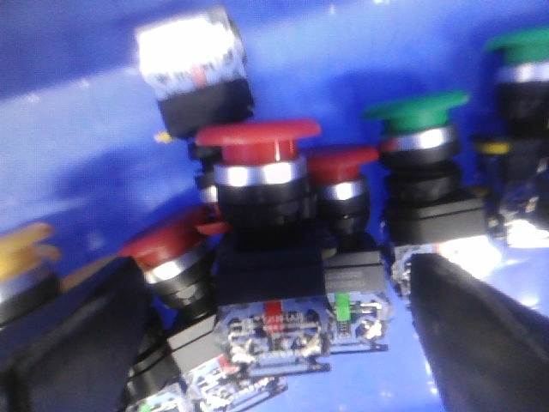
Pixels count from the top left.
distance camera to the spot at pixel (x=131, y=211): 17.9 cm.
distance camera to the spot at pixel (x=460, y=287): 8.7 cm.
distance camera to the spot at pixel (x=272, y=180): 12.3 cm.
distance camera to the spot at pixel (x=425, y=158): 14.8 cm.
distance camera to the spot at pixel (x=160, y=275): 15.3 cm.
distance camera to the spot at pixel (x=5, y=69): 17.4 cm.
